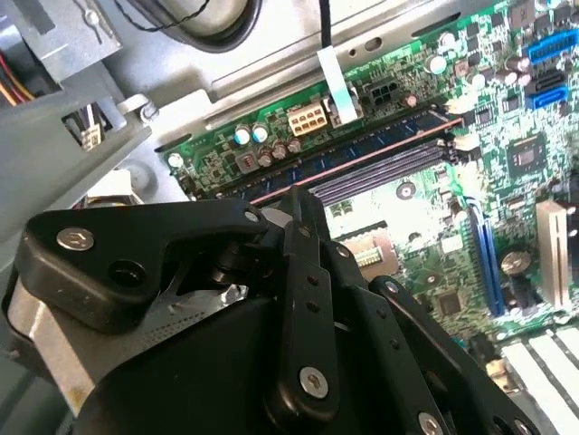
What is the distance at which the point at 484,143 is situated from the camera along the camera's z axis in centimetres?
20.6

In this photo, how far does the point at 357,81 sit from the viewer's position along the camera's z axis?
186 millimetres

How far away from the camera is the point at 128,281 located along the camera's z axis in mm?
69

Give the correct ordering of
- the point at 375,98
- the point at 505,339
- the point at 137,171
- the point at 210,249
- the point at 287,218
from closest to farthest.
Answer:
1. the point at 210,249
2. the point at 287,218
3. the point at 375,98
4. the point at 137,171
5. the point at 505,339

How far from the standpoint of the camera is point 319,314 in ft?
0.263

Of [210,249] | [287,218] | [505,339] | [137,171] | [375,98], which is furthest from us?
[505,339]

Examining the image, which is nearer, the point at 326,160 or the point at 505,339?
the point at 326,160

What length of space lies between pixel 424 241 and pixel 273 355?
0.193 meters

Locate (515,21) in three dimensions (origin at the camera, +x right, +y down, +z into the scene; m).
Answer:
(0.111, -0.096, 0.173)

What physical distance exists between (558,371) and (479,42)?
23.6cm

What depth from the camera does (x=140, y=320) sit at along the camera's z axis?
7.0 cm

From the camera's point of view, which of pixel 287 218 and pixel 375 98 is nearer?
pixel 287 218

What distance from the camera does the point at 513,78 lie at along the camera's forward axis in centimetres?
17.7

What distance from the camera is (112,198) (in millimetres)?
210

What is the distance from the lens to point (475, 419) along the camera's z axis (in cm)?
7.7

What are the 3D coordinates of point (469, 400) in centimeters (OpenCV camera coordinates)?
(4.2, 4.2, 8.1)

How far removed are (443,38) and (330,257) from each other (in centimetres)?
13.3

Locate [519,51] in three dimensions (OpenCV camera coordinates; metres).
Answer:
(0.119, -0.085, 0.182)

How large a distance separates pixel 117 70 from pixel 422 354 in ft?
0.654

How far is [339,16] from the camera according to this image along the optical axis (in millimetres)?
185

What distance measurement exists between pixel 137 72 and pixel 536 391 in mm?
333

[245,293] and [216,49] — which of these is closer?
[245,293]
